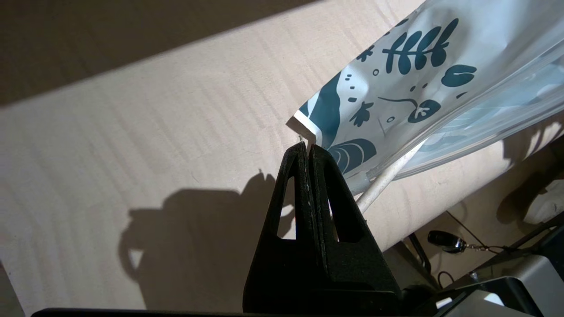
Q: Camera distance of the spot at pixel [205, 278]? Tell me briefly.
A: I'd say 185 mm.
Q: So how far is the spot at pixel [200, 156] from the spot at pixel [311, 110]? Tell me briefly.
A: It's about 86 mm.
Q: How far does the spot at pixel [200, 156] lie from the point of view of this shot? Tell me briefly.
A: The spot at pixel [200, 156] sits about 194 mm away.
Q: Can you tell how far the spot at pixel [185, 76] is from the camera? Tell me briefly.
A: Somewhere near 199 mm.
Q: Report the depth value at the spot at pixel [480, 304]. Tell me briefly.
A: Looks like 319 mm.
Q: Say the depth of the spot at pixel [311, 110]. Tell me briefly.
A: Close to 211 mm.
